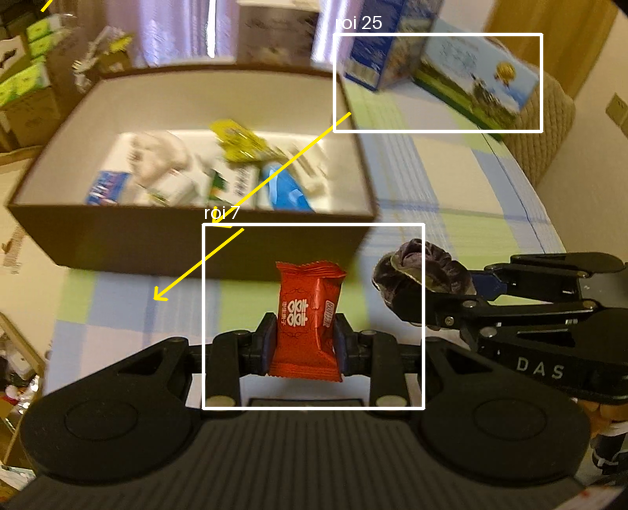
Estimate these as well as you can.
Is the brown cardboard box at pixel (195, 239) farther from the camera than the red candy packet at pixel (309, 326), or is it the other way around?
The brown cardboard box
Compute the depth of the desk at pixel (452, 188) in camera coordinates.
40.2 centimeters
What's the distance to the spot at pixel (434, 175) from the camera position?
40.8 centimeters
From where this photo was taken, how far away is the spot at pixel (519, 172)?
48.0 centimeters
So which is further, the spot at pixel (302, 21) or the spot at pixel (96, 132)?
The spot at pixel (302, 21)
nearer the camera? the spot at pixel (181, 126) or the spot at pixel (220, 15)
The spot at pixel (181, 126)
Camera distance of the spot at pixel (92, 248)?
21.1 centimeters
